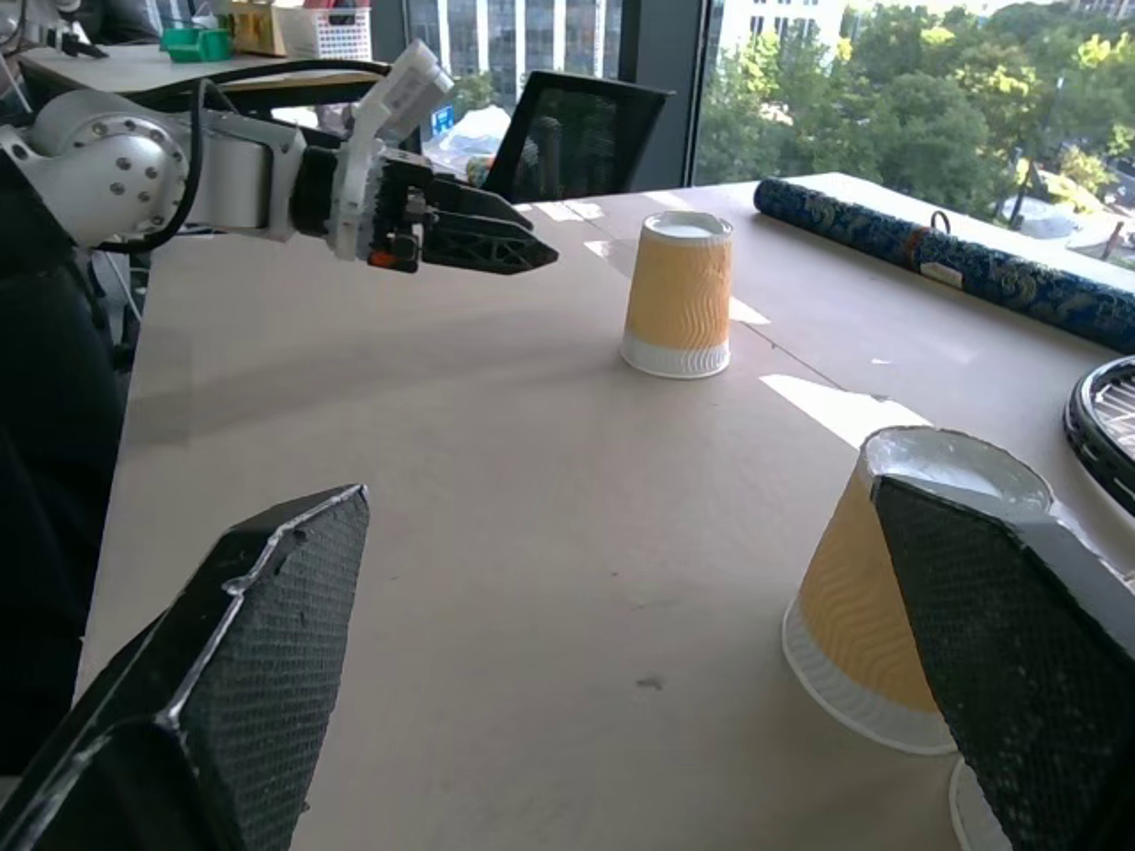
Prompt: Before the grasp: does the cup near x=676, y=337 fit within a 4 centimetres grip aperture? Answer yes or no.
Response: No.

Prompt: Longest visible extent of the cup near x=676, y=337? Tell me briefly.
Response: The maximum extent of the cup near x=676, y=337 is roughly 9.6 centimetres.

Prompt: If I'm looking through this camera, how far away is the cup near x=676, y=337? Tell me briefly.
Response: The camera is separated from the cup near x=676, y=337 by 41.8 centimetres.

